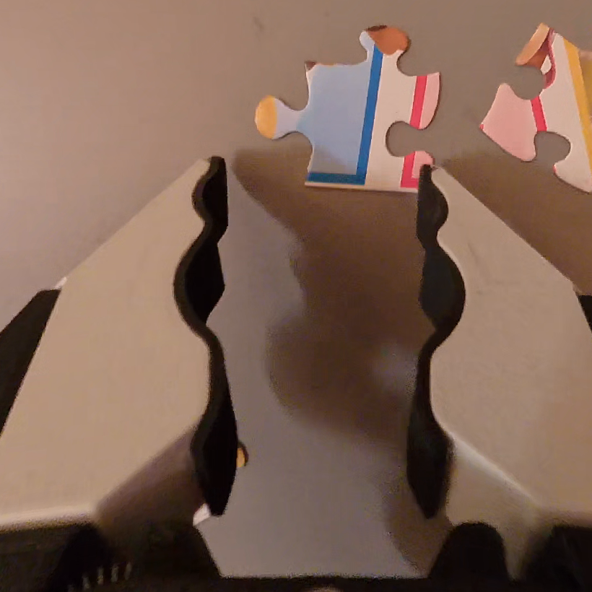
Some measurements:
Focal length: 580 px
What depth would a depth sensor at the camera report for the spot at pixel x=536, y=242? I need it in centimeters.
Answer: ~16.5 centimetres
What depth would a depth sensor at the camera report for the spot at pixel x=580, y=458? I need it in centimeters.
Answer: ~6.9 centimetres
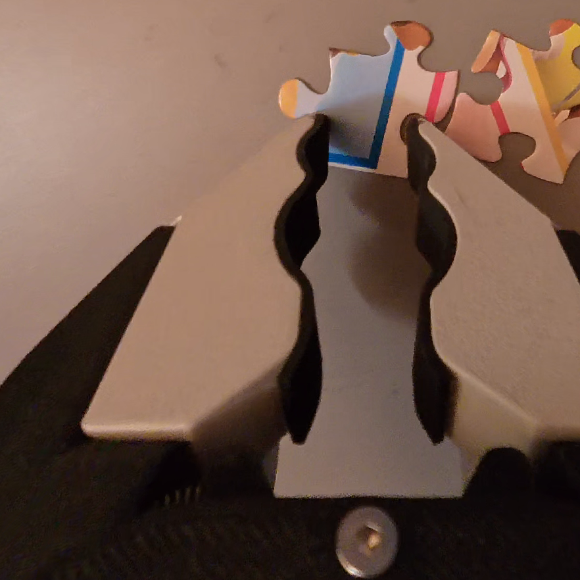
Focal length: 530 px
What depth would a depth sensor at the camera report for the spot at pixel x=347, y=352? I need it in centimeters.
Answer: ~18.0 centimetres
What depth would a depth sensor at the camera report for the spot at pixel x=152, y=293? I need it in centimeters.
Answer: ~8.8 centimetres
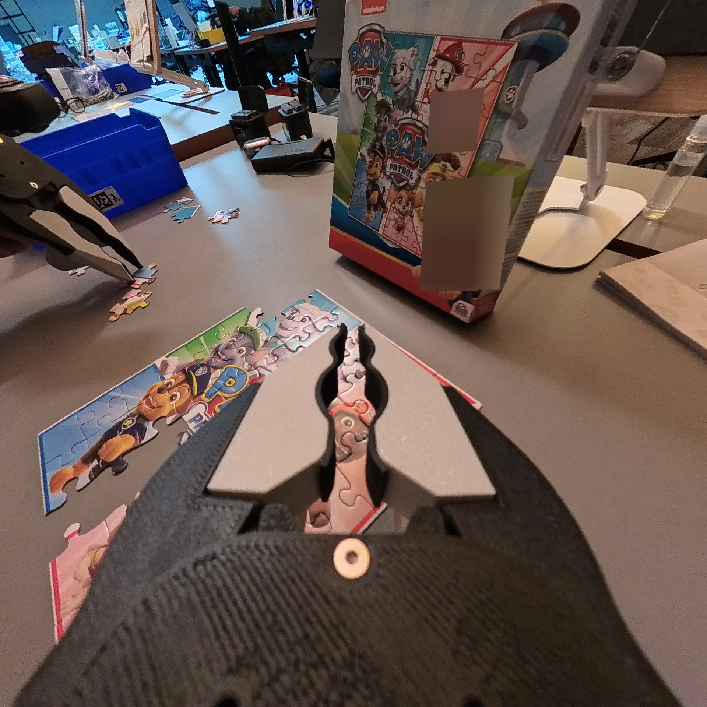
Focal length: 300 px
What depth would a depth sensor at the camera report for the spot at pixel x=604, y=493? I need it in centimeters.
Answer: ~15.9 centimetres
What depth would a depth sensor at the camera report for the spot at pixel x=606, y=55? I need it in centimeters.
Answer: ~15.3 centimetres
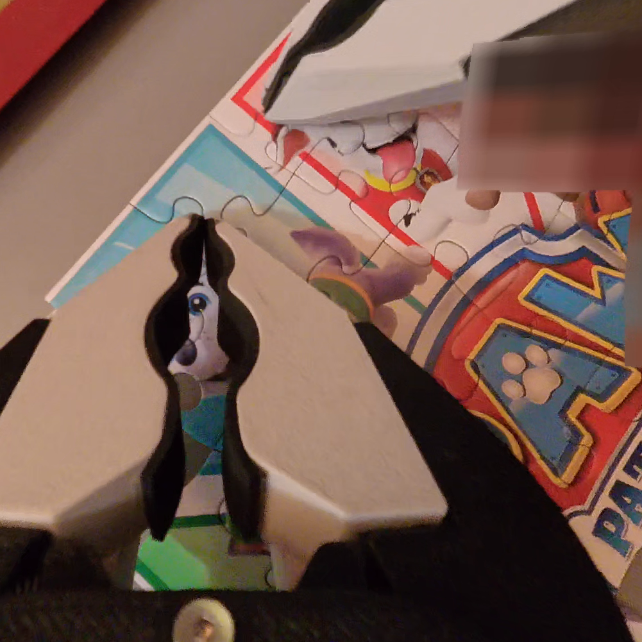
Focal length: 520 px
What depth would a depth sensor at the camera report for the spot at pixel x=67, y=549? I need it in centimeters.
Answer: ~5.8 centimetres
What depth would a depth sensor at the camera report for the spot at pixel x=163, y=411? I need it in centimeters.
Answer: ~7.6 centimetres
